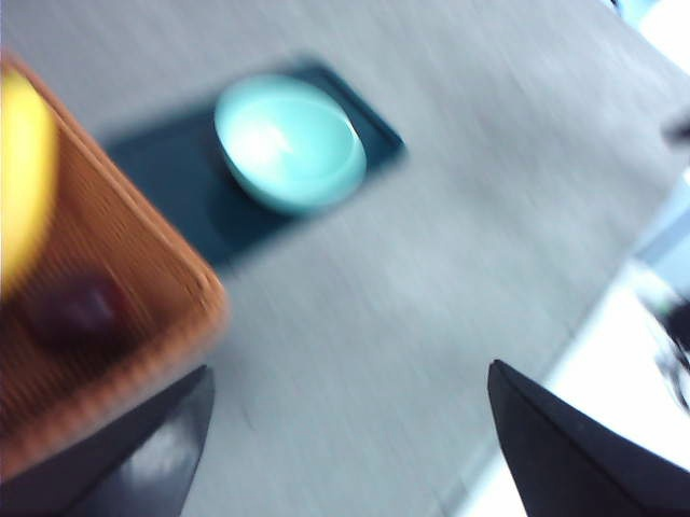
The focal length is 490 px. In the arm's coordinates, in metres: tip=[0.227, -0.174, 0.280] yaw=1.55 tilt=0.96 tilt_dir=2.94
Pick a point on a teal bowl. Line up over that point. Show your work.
Teal bowl: at (289, 143)
Going straight down, the gripper lands at: (263, 505)
Error right in the image ≈ -0.007 m, after correcting for the viewing angle (in raw pixels, the point is right of the landing spot)
Error up in the image ≈ 0.311 m
Image right, in the arm's axes = (cos(yaw), sin(yaw)) = (cos(1.55), sin(1.55)) = (0.021, 1.000)
Image up, in the arm's axes = (-sin(yaw), cos(yaw)) = (-1.000, 0.021)
Move = error right × image right + error up × image up = -0.007 × (0.021, 1.000) + 0.311 × (-1.000, 0.021) = (-0.311, 0.000) m
New position = tip + move = (0.227, -0.174) + (-0.311, 0.000) = (-0.084, -0.174) m
Length of the move = √((-0.311)² + 0.000²) = 0.311 m
Already lined up (within 0.02 m)? 0.311 ≥ 0.02, so no
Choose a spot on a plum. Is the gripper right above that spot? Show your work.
Plum: at (76, 312)
Going straight down, the gripper lands at: (263, 505)
Error right in the image ≈ -0.128 m
Error up in the image ≈ 0.093 m
Image right, in the arm's axes = (cos(yaw), sin(yaw)) = (cos(1.55), sin(1.55)) = (0.021, 1.000)
Image up, in the arm's axes = (-sin(yaw), cos(yaw)) = (-1.000, 0.021)
Move = error right × image right + error up × image up = -0.128 × (0.021, 1.000) + 0.093 × (-1.000, 0.021) = (-0.096, -0.126) m
New position = tip + move = (0.227, -0.174) + (-0.096, -0.126) = (0.131, -0.300) m
Length of the move = √((-0.096)² + (-0.126)²) = 0.158 m
Lined up (within 0.02 m)? 0.158 ≥ 0.02, so no
